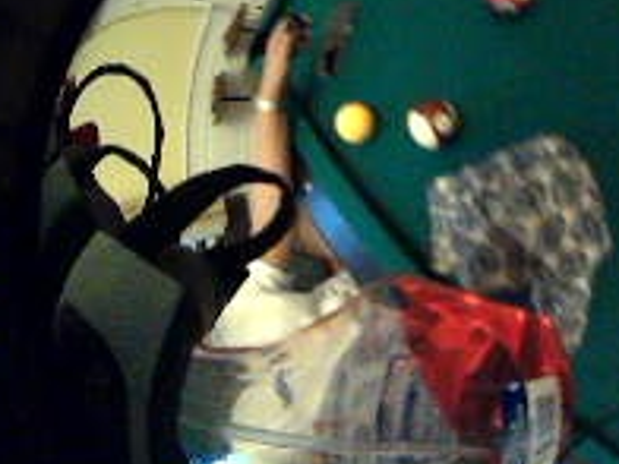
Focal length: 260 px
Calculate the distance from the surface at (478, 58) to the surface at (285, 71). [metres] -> ~0.36 metres
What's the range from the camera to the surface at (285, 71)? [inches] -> ~18 inches
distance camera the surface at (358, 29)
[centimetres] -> ~39 centimetres
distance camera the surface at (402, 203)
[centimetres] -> ~36 centimetres
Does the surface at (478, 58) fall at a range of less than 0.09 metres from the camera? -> No
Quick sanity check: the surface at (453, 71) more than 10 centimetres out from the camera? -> Yes
